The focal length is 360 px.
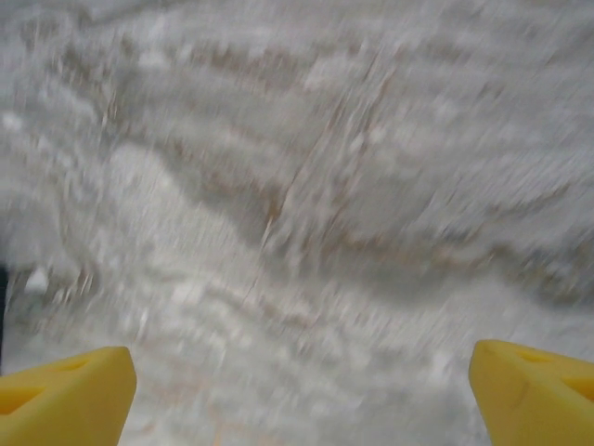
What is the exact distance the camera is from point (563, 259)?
0.213 meters

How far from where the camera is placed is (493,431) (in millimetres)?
86

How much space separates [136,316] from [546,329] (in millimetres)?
263

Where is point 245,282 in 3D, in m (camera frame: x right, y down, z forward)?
(-0.036, 0.040, 0.251)

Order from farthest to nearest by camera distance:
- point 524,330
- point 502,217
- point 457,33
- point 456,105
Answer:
point 457,33, point 456,105, point 502,217, point 524,330

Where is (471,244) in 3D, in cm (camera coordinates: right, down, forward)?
(11.0, 1.3, 22.8)

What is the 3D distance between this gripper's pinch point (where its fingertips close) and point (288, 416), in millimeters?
147

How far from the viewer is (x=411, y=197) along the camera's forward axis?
246 millimetres

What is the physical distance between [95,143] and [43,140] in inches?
2.38

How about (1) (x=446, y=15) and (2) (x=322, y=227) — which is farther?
(1) (x=446, y=15)

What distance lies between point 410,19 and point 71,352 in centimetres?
36.9

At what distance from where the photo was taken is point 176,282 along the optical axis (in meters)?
0.261

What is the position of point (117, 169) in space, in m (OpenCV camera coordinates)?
(-0.155, -0.046, 0.308)

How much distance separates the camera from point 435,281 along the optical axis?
0.738 feet

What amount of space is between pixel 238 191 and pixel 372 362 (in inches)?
5.98

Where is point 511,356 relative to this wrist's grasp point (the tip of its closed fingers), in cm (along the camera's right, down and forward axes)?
(4.6, -0.6, -1.4)

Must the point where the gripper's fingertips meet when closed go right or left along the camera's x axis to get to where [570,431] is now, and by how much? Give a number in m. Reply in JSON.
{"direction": "right", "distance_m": 0.046}

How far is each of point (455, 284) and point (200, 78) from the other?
0.268 meters

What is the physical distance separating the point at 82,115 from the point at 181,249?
18.3 cm

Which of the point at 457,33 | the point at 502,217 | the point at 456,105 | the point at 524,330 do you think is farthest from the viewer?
the point at 457,33

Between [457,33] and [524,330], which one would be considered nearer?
[524,330]

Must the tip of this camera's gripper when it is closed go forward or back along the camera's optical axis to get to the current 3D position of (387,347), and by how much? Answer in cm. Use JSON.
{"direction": "forward", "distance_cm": 12.5}

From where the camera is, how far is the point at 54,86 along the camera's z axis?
14.24 inches

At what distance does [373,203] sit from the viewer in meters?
0.250

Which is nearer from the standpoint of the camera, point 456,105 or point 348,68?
point 456,105

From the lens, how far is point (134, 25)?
36.7 cm

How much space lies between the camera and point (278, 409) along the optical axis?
21.9 cm
